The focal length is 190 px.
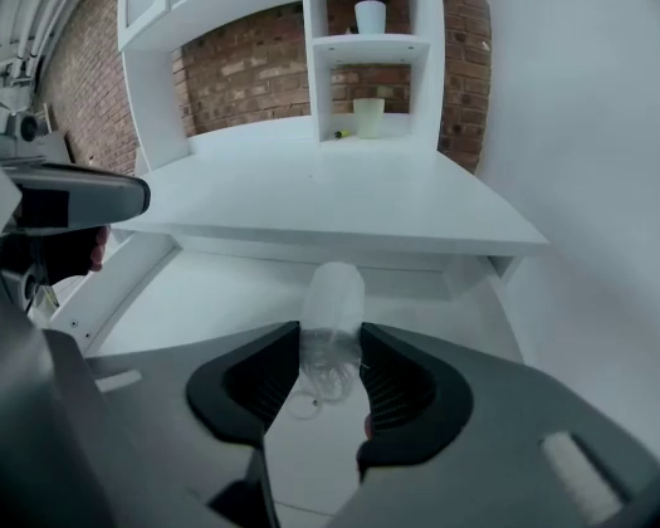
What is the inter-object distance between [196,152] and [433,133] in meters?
1.030

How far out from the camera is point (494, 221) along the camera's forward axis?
0.164 metres

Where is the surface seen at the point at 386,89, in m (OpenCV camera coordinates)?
(0.215, -0.648, 0.518)

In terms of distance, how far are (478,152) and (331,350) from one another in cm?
96.5

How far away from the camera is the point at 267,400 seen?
7.5 cm

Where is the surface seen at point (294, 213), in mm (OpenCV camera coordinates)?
(-40, -56, 205)

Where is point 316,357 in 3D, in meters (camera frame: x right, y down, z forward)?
(-0.008, 0.053, 0.104)

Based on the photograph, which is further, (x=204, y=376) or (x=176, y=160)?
(x=176, y=160)

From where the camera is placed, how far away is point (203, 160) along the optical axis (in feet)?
1.698

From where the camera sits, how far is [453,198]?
204mm

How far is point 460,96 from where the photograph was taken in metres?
0.465

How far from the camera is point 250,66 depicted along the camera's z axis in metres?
0.498

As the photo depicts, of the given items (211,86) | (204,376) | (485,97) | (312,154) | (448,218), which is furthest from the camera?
(211,86)

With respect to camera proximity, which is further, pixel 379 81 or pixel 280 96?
pixel 280 96

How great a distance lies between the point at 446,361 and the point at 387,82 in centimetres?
84.8

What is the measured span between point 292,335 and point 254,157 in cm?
48.3

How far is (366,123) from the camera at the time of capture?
0.416 m

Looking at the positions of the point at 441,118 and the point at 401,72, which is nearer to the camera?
the point at 401,72

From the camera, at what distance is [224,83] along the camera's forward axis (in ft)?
1.820

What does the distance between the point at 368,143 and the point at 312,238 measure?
0.375 metres

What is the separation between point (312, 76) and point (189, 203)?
1.358 feet

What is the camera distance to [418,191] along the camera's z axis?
221mm

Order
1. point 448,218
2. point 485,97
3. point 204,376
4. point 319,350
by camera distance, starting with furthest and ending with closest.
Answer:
1. point 485,97
2. point 448,218
3. point 319,350
4. point 204,376
